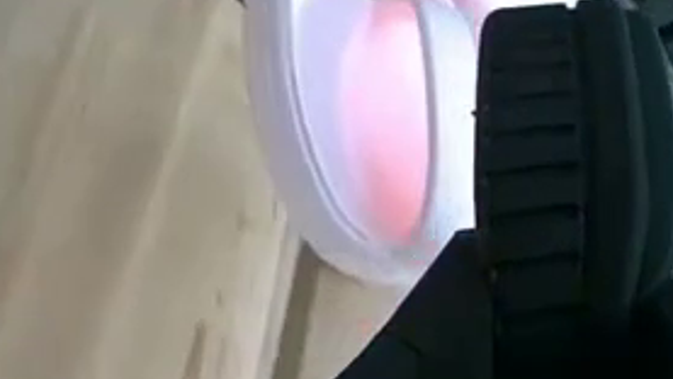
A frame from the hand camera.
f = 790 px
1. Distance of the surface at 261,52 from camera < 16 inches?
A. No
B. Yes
B.
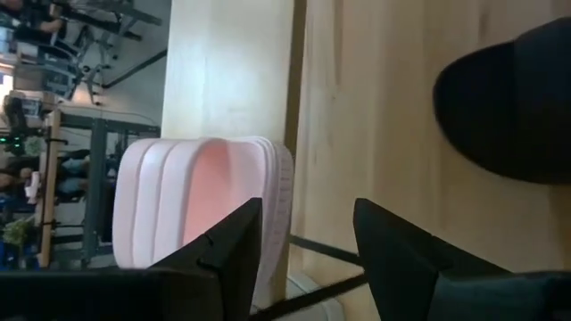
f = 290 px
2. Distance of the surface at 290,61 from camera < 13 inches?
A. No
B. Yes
B.
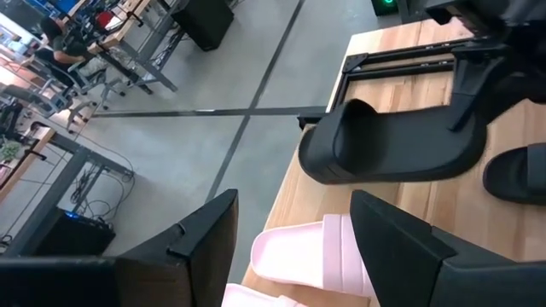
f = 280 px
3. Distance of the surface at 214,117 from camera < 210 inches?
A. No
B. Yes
B.
